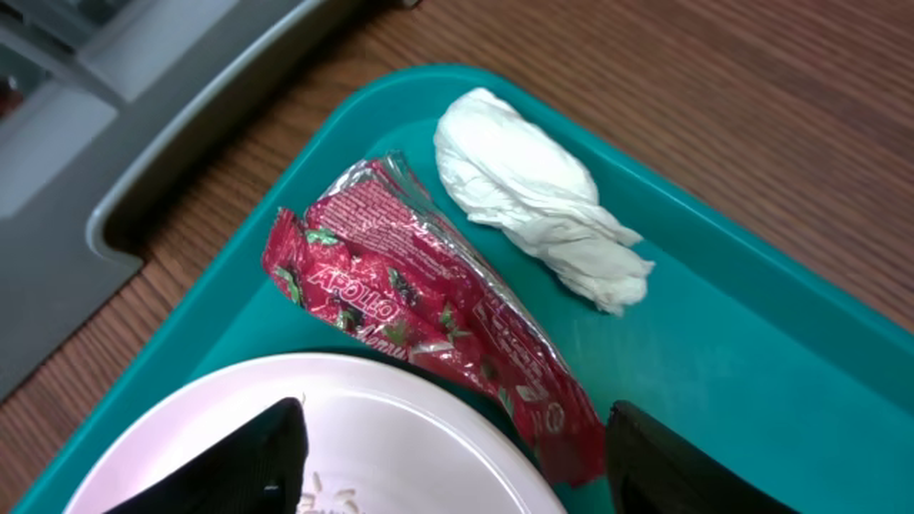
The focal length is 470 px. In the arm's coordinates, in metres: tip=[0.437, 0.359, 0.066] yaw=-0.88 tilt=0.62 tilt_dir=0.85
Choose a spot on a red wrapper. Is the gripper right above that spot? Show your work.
Red wrapper: at (369, 261)
Where the gripper would land: (471, 395)
Gap right in the image: about -0.036 m
Gap up in the image: about 0.044 m
Image right, in the arm's axes = (cos(yaw), sin(yaw)) = (cos(-0.88), sin(-0.88)) = (0.637, -0.771)
Image up, in the arm's axes = (-sin(yaw), cos(yaw)) = (0.771, 0.637)
Move = gap right * image right + gap up * image up = -0.036 * (0.637, -0.771) + 0.044 * (0.771, 0.637) = (0.011, 0.056) m
New position = tip + move = (0.437, 0.359) + (0.011, 0.056) = (0.448, 0.415) m
Length of the move = sqrt(0.011^2 + 0.056^2) = 0.057 m
Lined up (within 0.02 m)? 0.057 >= 0.02, so no
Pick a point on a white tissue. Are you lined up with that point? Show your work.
White tissue: at (519, 183)
Where the gripper would land: (471, 395)
Gap right in the image: about 0.016 m
Gap up in the image: about 0.066 m
Image right, in the arm's axes = (cos(yaw), sin(yaw)) = (cos(-0.88), sin(-0.88)) = (0.637, -0.771)
Image up, in the arm's axes = (-sin(yaw), cos(yaw)) = (0.771, 0.637)
Move = gap right * image right + gap up * image up = 0.016 * (0.637, -0.771) + 0.066 * (0.771, 0.637) = (0.061, 0.030) m
New position = tip + move = (0.437, 0.359) + (0.061, 0.030) = (0.498, 0.389) m
Length of the move = sqrt(0.061^2 + 0.030^2) = 0.068 m
Lined up (within 0.02 m)? 0.068 >= 0.02, so no
